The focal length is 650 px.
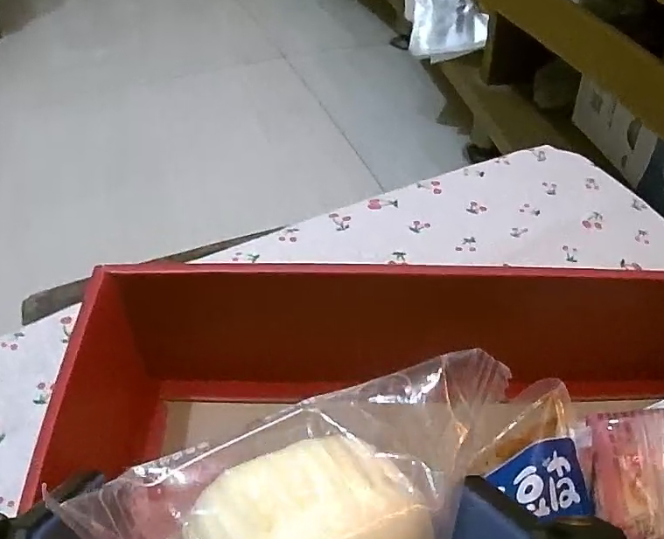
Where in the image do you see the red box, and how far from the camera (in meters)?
[374,314], 0.252 meters

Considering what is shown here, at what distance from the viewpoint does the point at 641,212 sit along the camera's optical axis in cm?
38.7

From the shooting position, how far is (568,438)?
215 mm

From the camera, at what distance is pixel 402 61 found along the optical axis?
3.872ft

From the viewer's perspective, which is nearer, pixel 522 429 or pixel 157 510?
pixel 157 510

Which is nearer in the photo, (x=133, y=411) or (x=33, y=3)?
(x=133, y=411)

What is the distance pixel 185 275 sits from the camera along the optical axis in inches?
9.35

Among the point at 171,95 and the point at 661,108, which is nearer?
the point at 661,108

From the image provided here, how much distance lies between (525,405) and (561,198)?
195 mm

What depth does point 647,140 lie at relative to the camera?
24.48 inches

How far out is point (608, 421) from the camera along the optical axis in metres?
0.213

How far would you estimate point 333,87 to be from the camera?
110.0 centimetres

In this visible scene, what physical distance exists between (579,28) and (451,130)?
43.1cm

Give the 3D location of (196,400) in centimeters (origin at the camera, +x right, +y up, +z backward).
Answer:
(-5.8, -5.6, -27.4)

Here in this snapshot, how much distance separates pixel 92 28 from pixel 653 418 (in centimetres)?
144.3

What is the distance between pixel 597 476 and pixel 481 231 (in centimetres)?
18.4

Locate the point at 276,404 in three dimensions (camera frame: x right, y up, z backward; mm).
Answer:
(-24, -57, -274)

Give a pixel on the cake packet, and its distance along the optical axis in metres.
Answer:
(313, 533), 0.103 metres

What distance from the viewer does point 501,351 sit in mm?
266
